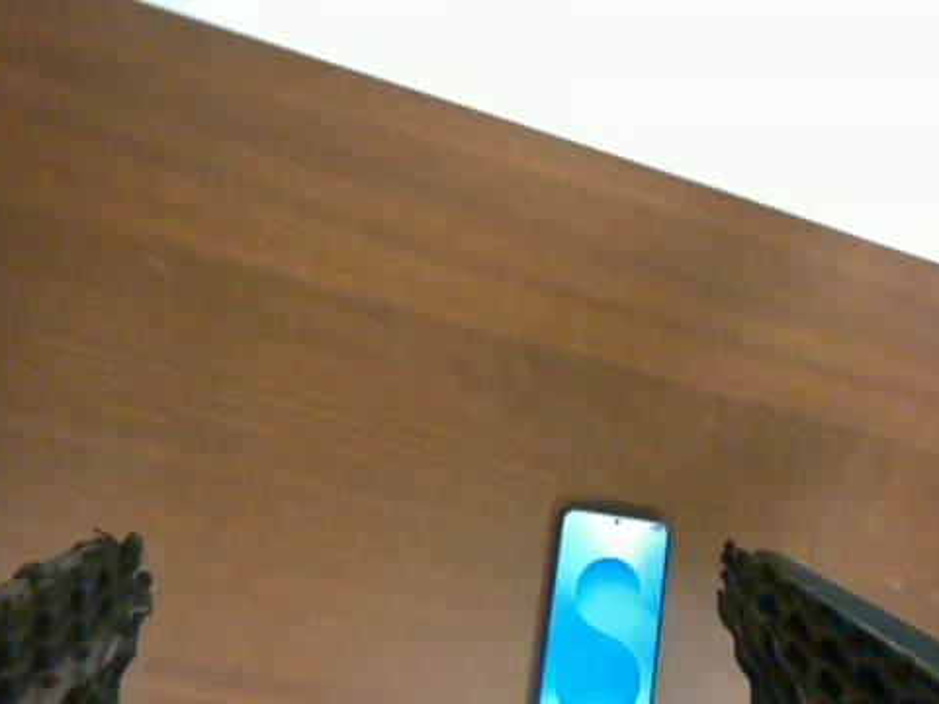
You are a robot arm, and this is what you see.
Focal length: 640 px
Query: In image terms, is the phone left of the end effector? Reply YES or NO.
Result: NO
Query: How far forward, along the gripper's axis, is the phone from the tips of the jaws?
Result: 22.3 centimeters
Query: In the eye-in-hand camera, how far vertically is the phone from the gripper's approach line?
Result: Down 25.0 centimeters
